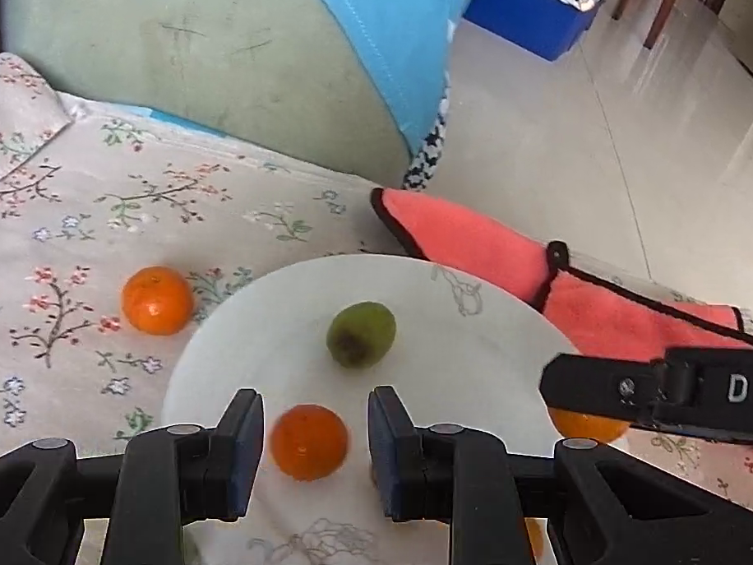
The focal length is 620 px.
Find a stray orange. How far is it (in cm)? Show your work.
Pixel: (156, 301)
Opposite edges: (120, 300), (195, 300)
Size in the image = 195 - 120 = 75 px
Actual size ~ 3.4 cm
Depth = focal length * actual size / size in the image = 620 * 3.4 / 75 = 28.1 cm
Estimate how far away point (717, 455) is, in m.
0.285
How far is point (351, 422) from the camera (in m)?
0.252
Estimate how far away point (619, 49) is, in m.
1.955
